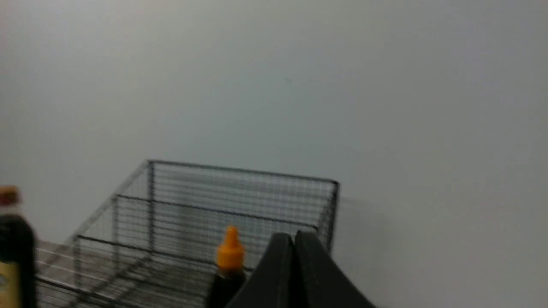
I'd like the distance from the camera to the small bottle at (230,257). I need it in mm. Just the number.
460
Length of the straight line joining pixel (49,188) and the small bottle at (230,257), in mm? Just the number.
670
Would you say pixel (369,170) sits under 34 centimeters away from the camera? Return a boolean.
false
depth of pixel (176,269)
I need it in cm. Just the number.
80.4
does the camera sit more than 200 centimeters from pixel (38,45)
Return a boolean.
false
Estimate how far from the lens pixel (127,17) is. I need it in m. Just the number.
0.733
